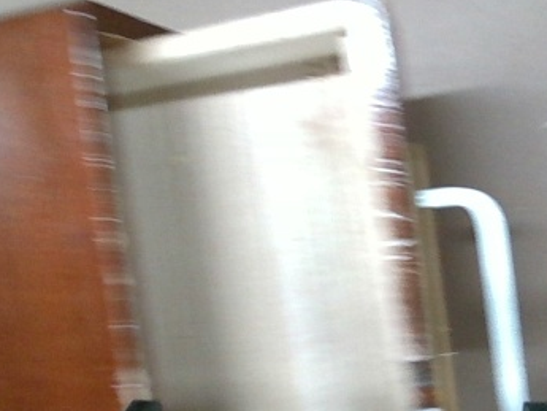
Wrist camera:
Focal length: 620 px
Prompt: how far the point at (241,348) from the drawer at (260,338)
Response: approximately 0.010 m

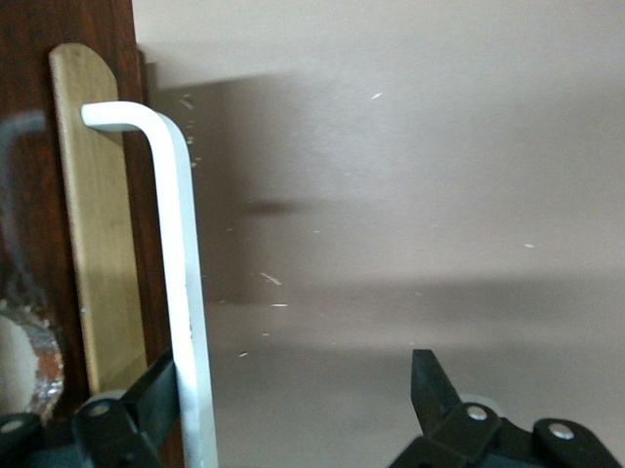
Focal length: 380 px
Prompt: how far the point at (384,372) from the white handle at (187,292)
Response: approximately 0.191 m

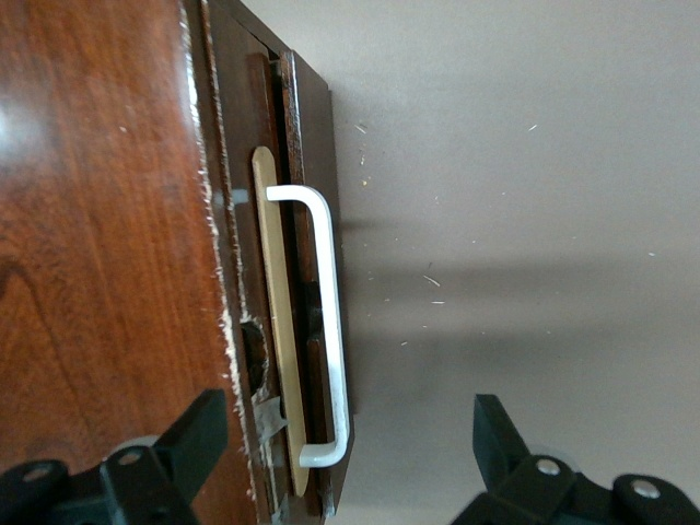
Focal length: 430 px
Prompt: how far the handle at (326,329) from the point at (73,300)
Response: approximately 0.122 m

